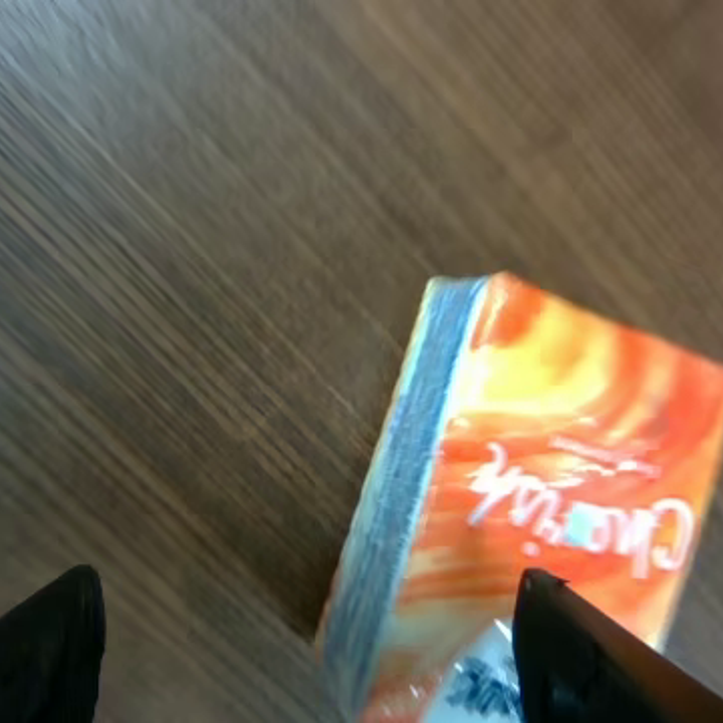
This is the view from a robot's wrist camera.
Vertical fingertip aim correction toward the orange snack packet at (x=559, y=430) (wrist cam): up
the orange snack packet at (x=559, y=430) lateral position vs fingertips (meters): right: 0.04
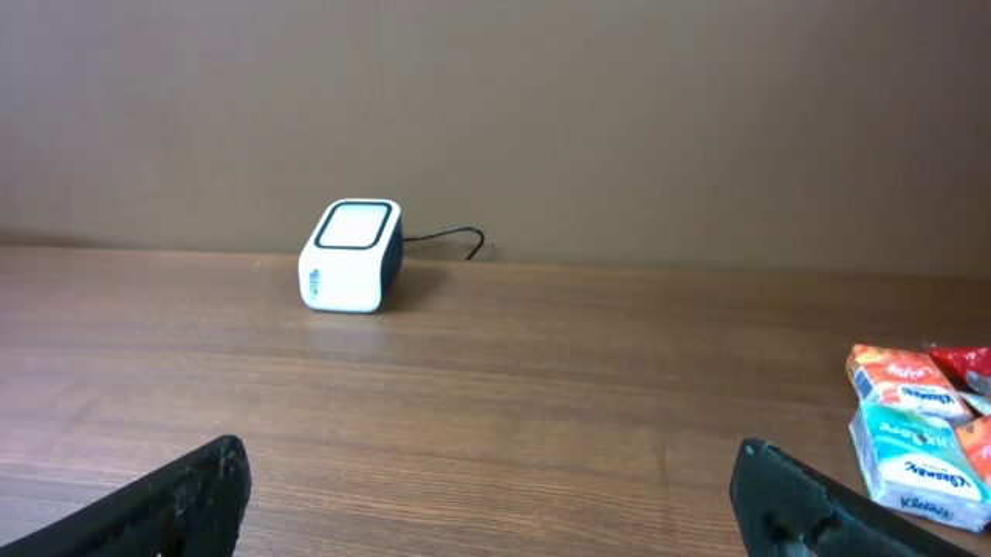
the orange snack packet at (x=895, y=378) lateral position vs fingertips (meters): right: 0.30
